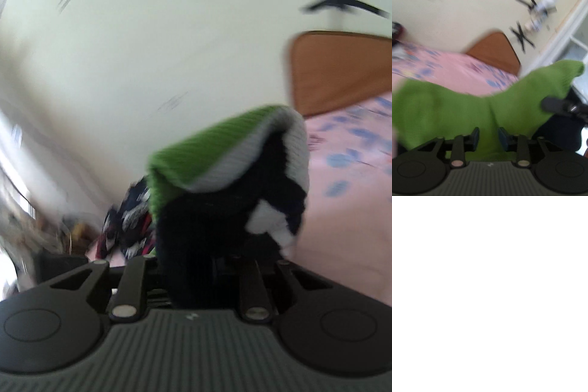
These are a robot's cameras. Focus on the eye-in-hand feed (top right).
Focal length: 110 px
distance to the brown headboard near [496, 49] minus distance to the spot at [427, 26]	204 mm
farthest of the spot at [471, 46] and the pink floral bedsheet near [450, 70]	The spot at [471, 46]
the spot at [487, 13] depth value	385 mm
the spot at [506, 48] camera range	541 mm
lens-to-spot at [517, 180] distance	43 mm
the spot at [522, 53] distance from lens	629 mm
